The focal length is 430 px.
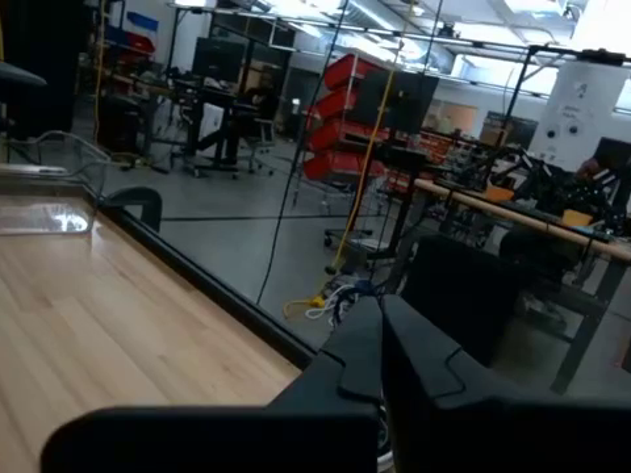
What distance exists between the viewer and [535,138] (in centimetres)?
409.5

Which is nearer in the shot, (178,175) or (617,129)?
(617,129)

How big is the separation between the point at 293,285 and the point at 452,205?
1.080 metres

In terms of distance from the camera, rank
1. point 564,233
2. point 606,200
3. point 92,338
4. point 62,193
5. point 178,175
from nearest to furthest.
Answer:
point 92,338 < point 62,193 < point 564,233 < point 606,200 < point 178,175

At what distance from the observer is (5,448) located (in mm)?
265

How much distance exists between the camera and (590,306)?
6.622ft

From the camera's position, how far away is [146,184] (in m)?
3.748

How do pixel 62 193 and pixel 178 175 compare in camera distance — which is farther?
pixel 178 175

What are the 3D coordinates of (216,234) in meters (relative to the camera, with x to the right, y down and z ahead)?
(-0.700, -0.013, 3.062)

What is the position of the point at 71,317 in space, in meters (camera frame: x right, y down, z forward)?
(-0.229, 0.076, 0.407)

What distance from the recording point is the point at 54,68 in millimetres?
3265

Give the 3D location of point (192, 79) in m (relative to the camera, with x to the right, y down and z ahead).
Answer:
(-1.241, -1.587, 4.371)

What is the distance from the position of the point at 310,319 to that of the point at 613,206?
1.850m

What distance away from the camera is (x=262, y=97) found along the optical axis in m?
4.665

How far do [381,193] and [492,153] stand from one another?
2.014 metres

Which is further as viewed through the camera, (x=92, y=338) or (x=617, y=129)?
(x=617, y=129)

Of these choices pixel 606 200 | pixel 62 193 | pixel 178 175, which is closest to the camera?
pixel 62 193

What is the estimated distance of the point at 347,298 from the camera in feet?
8.039

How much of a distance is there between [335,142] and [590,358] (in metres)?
2.737

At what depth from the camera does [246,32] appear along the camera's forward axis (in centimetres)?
455.9

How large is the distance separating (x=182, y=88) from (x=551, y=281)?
383.6cm

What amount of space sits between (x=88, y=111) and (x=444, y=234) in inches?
161.64

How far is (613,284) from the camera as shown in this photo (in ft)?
6.636
